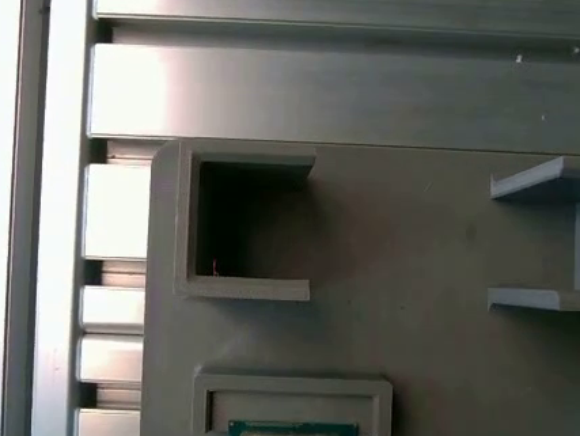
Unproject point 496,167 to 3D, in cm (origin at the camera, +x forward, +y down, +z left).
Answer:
(17.6, -1.6, -6.6)

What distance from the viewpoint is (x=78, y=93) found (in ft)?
0.58

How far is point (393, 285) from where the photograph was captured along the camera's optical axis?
169mm

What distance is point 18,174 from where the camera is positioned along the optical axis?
17.3 cm

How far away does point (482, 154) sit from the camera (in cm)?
17.7

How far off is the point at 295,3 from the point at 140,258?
9.9 cm

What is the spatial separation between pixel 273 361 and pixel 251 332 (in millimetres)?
11

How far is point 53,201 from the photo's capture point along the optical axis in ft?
0.57

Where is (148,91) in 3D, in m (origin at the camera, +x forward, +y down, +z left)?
(0.177, -0.041, 0.046)

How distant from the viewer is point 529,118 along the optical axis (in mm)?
184

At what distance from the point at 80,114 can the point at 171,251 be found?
0.06 metres

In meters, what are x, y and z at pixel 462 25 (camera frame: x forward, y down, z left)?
(0.187, -0.064, -0.057)

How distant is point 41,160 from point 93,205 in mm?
24

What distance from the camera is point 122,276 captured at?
0.18 metres

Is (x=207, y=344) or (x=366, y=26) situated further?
(x=366, y=26)

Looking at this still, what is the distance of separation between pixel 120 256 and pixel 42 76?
6.6cm

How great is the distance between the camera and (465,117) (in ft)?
0.60

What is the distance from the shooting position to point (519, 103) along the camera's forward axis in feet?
0.60

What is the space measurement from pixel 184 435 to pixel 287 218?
0.07 metres
